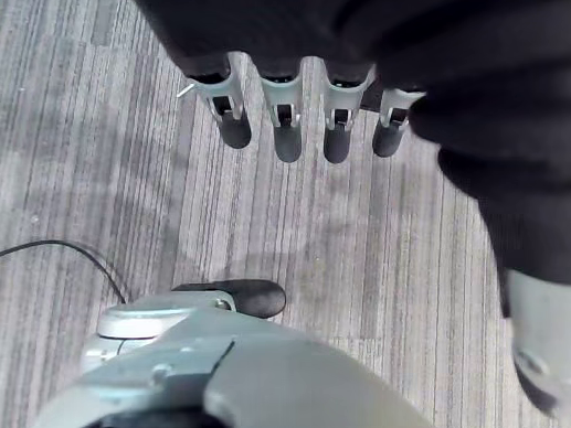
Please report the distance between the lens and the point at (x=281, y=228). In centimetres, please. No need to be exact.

62 cm

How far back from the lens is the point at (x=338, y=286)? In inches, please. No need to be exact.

23 in

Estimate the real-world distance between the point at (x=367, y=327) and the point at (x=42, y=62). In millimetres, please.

706 mm

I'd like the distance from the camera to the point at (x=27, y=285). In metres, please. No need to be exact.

0.56 m

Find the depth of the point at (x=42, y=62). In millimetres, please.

619 mm

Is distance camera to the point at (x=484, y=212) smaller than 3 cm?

no

